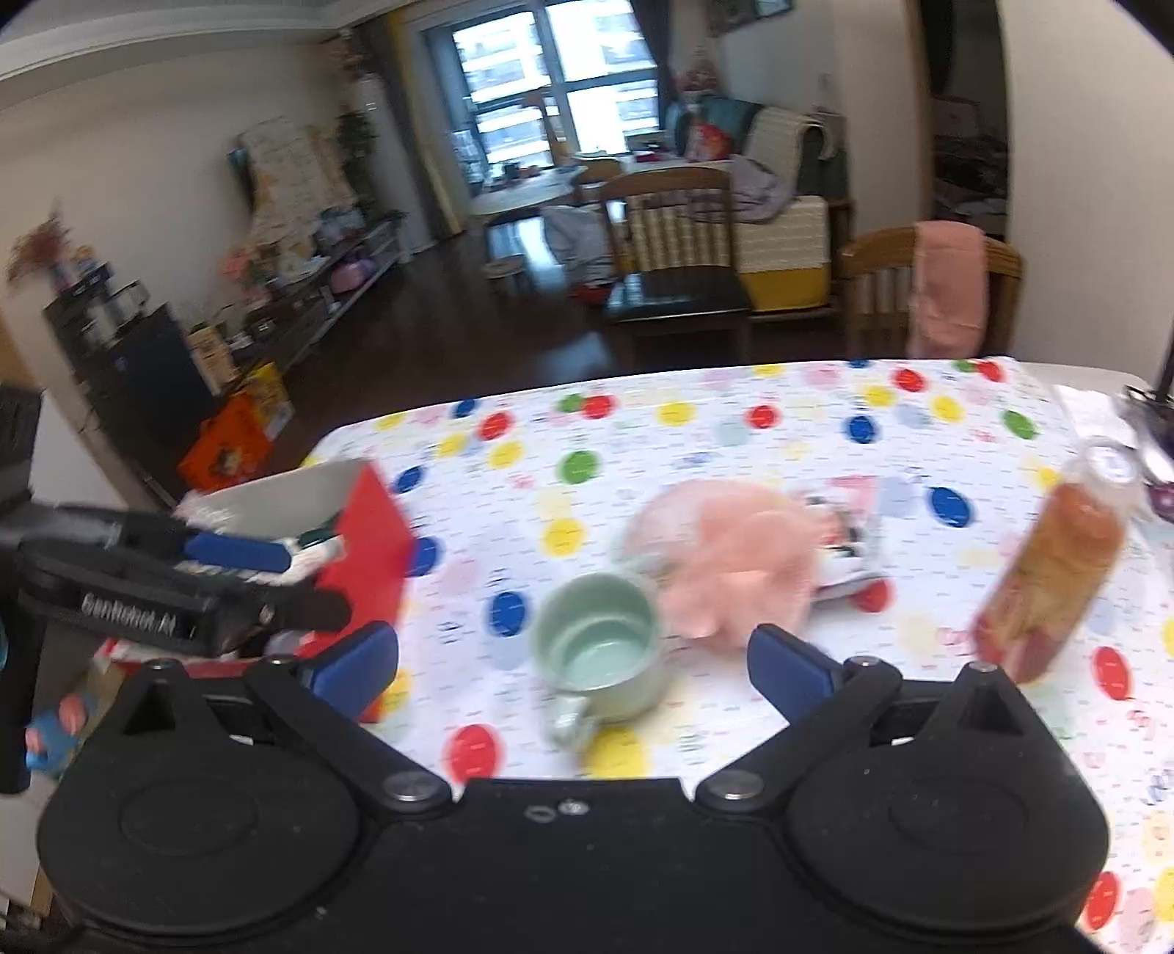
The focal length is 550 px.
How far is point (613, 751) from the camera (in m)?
0.340
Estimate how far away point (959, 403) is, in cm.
49.3
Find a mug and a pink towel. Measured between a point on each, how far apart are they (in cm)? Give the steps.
Mug: pixel (596, 630), depth ≈ 35.8 cm
Pink towel: pixel (947, 303), depth ≈ 85.1 cm
Gap across the image ≈ 86.5 cm
Depth gap = 85.1 − 35.8 = 49.3 cm
Distance = √(gap across the image² + depth gap²) = √(86.5² + 49.3²) = 99.6 cm
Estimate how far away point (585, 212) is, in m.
2.290
